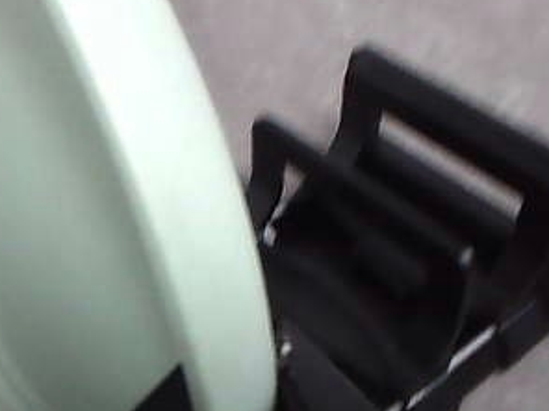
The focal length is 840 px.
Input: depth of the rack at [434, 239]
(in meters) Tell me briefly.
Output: From the viewpoint of this photo, the rack at [434, 239] is 0.272 meters away.
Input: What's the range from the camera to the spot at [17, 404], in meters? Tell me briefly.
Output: Seen from the camera, the spot at [17, 404] lies at a depth of 0.200 meters.
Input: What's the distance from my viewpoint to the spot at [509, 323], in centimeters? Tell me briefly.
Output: The spot at [509, 323] sits 31.0 centimeters from the camera.
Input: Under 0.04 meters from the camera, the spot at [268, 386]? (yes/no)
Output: No
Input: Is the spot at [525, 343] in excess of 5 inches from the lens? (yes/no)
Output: Yes
